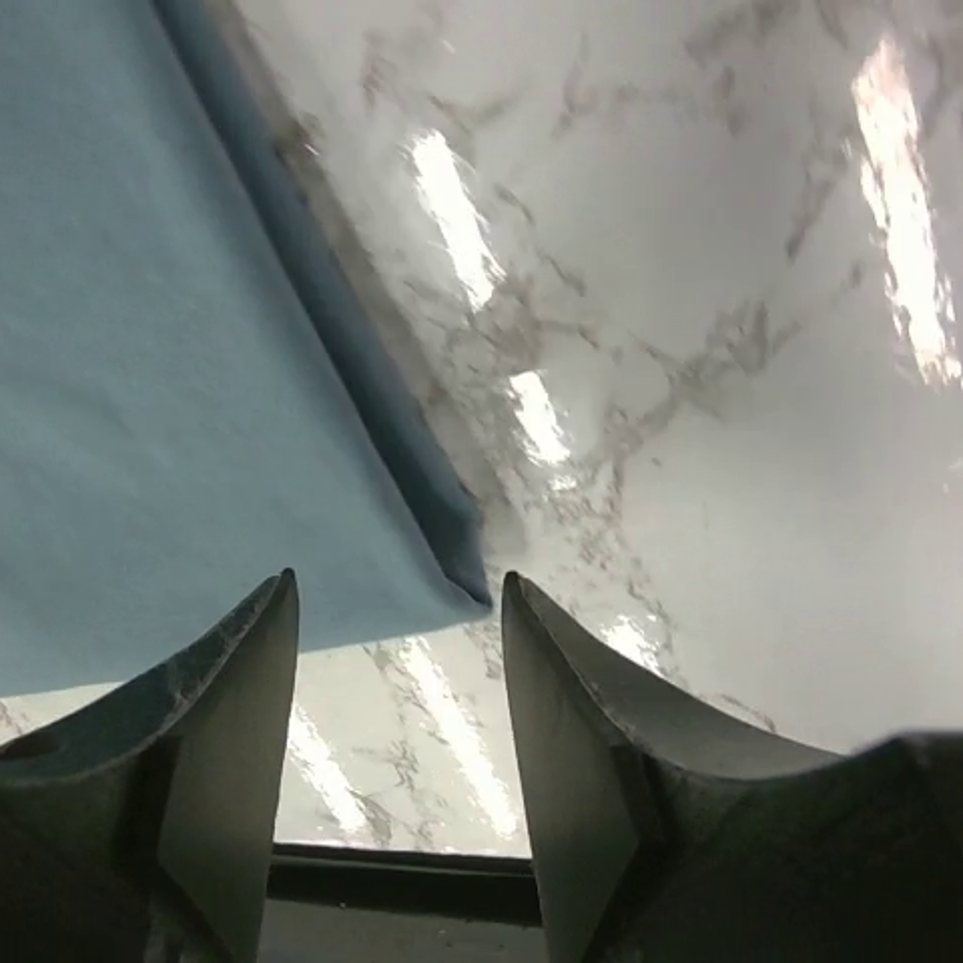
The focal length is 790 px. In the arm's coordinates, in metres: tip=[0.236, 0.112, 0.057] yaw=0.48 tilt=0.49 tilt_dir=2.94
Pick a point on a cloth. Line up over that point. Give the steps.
Cloth: pixel (87, 392)
Spot straight below the gripper: (476, 469)
Gap right in the image ~ -0.094 m
Gap up in the image ~ 0.013 m
Image right, in the arm's axes = (cos(yaw), sin(yaw)) = (cos(0.48), sin(0.48)) = (0.887, 0.462)
Image up, in the arm's axes = (-sin(yaw), cos(yaw)) = (-0.462, 0.887)
Move = gap right * image right + gap up * image up = -0.094 * (0.887, 0.462) + 0.013 * (-0.462, 0.887) = (-0.089, -0.032) m
Target = tip + move = (0.236, 0.112) + (-0.089, -0.032) = (0.147, 0.080) m
Distance to move = sqrt((-0.089)**2 + (-0.032)**2) = 0.095 m
Lined up already (within 0.02 m)? 0.095 >= 0.02, so no
